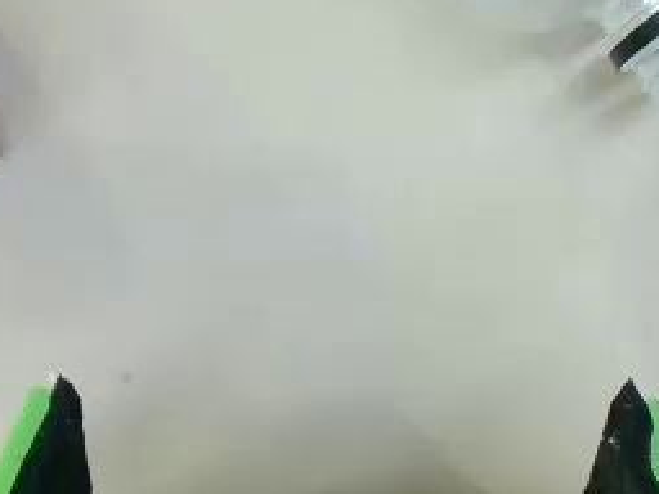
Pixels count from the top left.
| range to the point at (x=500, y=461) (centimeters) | 23.9 |
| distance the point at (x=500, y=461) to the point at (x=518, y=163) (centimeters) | 7.8 |
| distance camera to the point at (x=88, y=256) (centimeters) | 25.1 |
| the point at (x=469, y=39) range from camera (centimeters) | 24.4 |
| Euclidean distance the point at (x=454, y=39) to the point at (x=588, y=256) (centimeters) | 6.7 |
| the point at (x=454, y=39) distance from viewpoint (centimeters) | 24.4 |
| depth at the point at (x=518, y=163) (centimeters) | 24.1 |
